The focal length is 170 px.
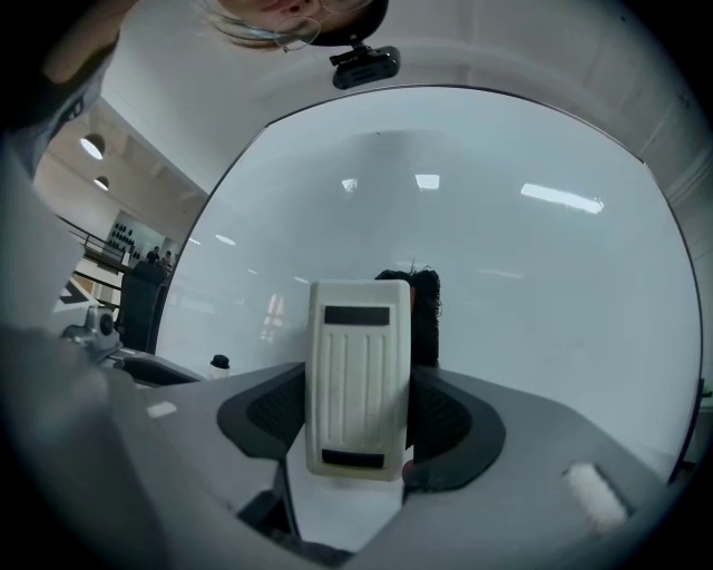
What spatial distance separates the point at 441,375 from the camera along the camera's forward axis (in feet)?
0.22

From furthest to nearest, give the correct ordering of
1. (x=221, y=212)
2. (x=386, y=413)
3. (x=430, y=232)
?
1. (x=221, y=212)
2. (x=430, y=232)
3. (x=386, y=413)

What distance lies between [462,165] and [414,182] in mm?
60

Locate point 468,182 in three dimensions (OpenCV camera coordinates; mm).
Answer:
(106, -96, 132)

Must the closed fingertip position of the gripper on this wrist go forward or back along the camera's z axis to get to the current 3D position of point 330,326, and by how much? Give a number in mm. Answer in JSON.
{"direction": "back", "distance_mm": 28}

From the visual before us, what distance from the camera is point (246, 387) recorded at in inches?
2.03

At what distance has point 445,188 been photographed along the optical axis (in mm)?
137

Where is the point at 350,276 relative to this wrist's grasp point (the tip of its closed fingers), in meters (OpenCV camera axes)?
(0.000, -0.057, 0.030)

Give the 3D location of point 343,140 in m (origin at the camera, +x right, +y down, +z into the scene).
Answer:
(-0.023, -0.215, 0.213)

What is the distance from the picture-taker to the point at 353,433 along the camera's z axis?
0.07m

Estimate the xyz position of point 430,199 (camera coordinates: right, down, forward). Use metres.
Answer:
(0.065, -0.074, 0.137)

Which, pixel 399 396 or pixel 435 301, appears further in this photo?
pixel 435 301

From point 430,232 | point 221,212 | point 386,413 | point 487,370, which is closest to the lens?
point 386,413

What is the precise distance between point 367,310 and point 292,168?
10.30 inches

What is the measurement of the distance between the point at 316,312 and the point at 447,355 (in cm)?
8.7

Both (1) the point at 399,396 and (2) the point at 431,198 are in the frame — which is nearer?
(1) the point at 399,396

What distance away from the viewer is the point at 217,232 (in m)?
0.24

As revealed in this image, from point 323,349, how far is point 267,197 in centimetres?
23.9

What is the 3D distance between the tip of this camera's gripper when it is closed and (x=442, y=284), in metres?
0.08

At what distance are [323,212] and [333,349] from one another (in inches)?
5.63

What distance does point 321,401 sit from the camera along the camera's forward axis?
69 mm

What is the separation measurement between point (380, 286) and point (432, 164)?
0.526 feet

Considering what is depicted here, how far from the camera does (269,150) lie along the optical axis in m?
0.29

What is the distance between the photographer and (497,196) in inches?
4.69

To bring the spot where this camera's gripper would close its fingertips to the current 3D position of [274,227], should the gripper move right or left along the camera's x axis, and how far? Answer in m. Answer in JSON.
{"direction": "left", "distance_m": 0.094}

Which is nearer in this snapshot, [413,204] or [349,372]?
[349,372]

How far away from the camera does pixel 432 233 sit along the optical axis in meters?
0.13
